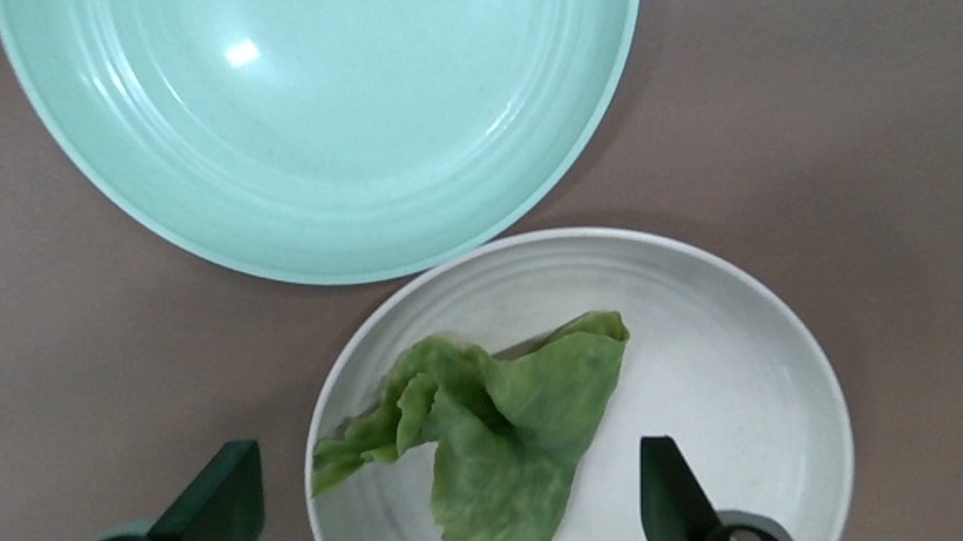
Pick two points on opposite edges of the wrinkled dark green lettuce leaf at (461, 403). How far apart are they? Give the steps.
Real size ~ 7.5 cm
Endpoints: (392, 370), (579, 459)
Size in the image = sqrt((579 - 392)**2 + (459 - 370)**2) = 207 px
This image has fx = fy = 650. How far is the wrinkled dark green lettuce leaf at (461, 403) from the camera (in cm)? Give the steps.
Distance = focal length * real size / size in the image = 650 * 7.5 / 207 = 23.6 cm
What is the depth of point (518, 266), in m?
0.224
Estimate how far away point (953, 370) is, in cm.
24.6
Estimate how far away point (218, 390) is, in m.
0.250
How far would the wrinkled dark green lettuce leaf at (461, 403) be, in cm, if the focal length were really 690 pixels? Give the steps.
Distance = focal length * real size / size in the image = 690 * 7.5 / 207 = 25.0 cm
